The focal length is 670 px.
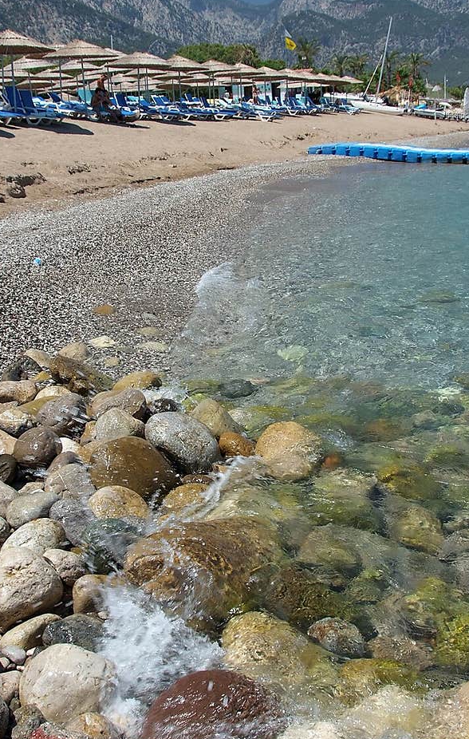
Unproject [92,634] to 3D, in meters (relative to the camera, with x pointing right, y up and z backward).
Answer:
(-0.92, -1.73, -4.31)

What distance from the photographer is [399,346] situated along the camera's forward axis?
32.8ft

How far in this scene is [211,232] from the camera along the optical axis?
17.4m

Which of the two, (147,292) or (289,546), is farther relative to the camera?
(147,292)

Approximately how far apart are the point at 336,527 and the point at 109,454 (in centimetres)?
217

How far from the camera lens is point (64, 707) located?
11.9 feet

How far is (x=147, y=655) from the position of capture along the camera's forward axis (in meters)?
4.30

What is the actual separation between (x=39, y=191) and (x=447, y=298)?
42.7ft

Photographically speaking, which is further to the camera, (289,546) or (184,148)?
(184,148)

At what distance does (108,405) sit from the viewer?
7.36 metres

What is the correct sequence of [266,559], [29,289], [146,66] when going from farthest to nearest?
[146,66], [29,289], [266,559]

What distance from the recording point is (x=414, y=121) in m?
65.2

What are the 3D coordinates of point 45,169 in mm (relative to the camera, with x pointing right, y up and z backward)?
(-6144, 6464, -21989)

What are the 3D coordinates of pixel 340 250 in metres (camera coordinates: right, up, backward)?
(2.55, 2.85, -16.28)

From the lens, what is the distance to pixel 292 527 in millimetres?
5695

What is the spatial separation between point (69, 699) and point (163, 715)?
1.77 feet

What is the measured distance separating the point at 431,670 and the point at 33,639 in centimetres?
253

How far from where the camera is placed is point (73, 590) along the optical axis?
4665mm

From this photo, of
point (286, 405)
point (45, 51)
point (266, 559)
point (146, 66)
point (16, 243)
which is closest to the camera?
point (266, 559)

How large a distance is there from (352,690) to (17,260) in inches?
427

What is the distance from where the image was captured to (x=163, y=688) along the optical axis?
4054 mm

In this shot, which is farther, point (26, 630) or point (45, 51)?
point (45, 51)

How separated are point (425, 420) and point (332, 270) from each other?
7.17 metres
